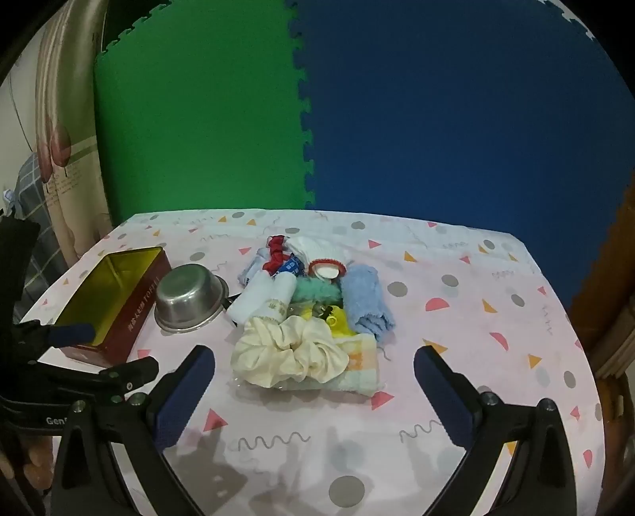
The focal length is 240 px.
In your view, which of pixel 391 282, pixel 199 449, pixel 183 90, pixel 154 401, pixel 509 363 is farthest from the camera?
pixel 183 90

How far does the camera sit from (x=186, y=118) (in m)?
0.488

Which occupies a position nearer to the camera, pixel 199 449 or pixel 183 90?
pixel 199 449

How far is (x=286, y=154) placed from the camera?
519mm

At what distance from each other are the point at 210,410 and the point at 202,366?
6.64 inches

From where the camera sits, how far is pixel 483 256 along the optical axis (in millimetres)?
420

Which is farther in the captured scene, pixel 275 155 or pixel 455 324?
pixel 275 155

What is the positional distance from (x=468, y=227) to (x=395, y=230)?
0.209 meters

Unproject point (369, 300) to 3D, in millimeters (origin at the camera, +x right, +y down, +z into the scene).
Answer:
(62, 29, 265)

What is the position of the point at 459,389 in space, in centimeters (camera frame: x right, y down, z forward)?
(5.3, 4.2, 7.0)

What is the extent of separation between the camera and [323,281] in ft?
1.013

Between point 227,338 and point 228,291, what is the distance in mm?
92

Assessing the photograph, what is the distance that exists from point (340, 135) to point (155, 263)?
448mm

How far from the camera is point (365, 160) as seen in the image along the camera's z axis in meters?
0.488

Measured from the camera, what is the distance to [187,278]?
1.075 feet

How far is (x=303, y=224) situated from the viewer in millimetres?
522

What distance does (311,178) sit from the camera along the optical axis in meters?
0.547

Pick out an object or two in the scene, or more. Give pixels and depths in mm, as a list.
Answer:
- red scrunchie (277, 249): 386 mm
- light blue towel (366, 301): 263 mm
- gold-lined red tin (111, 301): 349 mm
- steel bowl (190, 298): 304 mm
- cream scrunchie (289, 353): 200 mm
